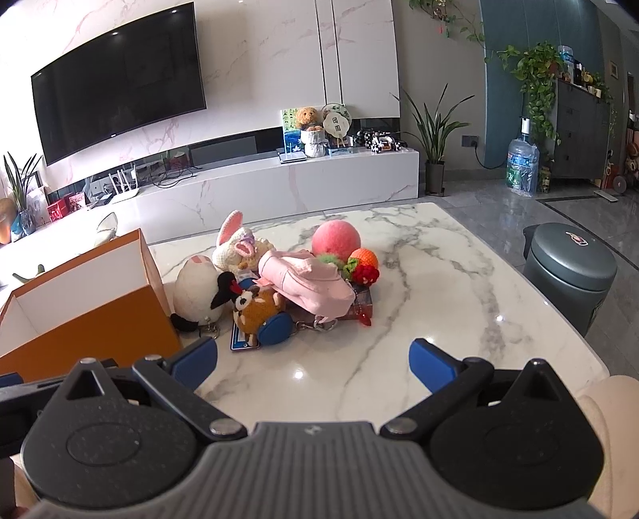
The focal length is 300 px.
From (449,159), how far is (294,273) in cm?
209.2

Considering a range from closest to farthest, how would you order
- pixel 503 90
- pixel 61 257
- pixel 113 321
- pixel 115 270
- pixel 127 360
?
1. pixel 113 321
2. pixel 127 360
3. pixel 115 270
4. pixel 61 257
5. pixel 503 90

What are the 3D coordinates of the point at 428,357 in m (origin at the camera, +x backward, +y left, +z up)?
(-0.107, -0.044, -0.035)

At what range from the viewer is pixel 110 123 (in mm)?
1294

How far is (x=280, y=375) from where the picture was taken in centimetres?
32.1

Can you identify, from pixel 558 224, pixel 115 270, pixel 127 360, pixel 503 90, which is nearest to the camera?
pixel 127 360

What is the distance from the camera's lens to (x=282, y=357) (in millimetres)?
343

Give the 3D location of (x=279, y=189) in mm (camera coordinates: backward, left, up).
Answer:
(-1598, 193, 436)

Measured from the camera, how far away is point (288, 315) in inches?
13.78

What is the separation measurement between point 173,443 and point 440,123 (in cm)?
193.8

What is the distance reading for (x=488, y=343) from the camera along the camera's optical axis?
317 millimetres

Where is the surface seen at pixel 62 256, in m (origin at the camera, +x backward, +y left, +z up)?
(-1.486, 1.706, 0.082)

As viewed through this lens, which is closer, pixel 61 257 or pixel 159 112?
pixel 159 112

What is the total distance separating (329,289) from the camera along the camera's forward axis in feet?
1.095

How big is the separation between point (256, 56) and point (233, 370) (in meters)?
1.723

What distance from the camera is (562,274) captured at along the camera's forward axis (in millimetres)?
456

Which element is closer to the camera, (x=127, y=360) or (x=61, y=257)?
(x=127, y=360)

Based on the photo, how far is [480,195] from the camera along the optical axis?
1.777 meters

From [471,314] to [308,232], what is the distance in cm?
35.8

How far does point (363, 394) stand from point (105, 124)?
1.899m

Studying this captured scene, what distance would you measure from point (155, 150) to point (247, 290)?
1.671 metres

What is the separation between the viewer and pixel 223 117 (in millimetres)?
1549

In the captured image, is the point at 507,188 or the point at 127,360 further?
the point at 507,188
